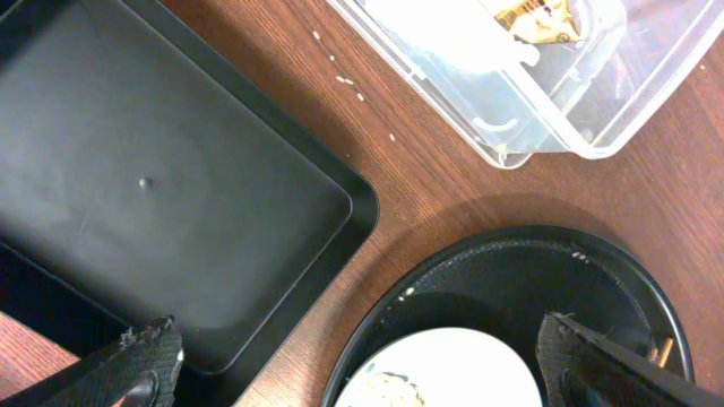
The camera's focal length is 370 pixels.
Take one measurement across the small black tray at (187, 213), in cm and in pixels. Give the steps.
Physical size: about 19.3 cm
Edges: (27, 324), (232, 67)
Size in the image = sqrt((232 - 27)^2 + (324 - 67)^2) = 329 px
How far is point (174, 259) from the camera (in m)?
0.252
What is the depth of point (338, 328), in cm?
28.3
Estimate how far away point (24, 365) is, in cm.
23.3
